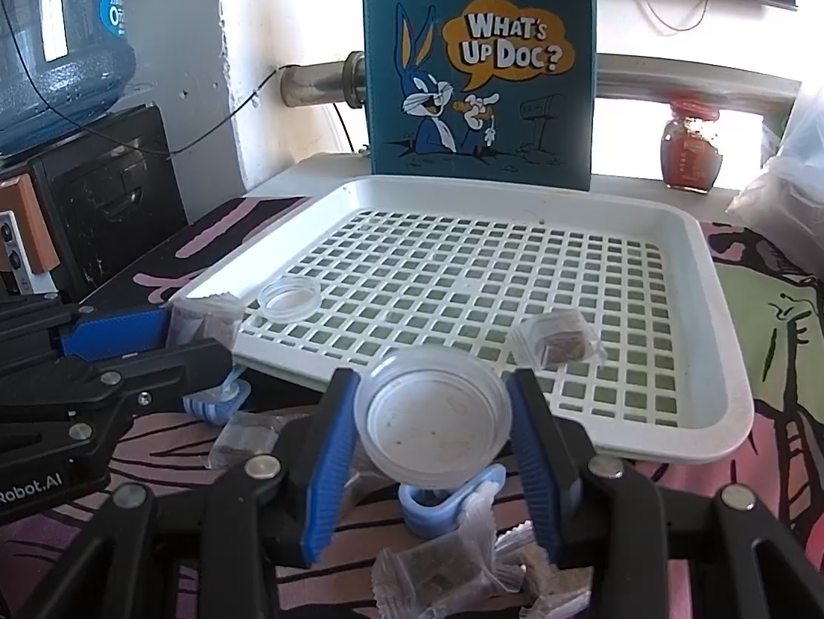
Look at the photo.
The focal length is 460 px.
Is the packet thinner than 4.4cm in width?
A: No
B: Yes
B
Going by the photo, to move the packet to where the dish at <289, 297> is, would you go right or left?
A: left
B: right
A
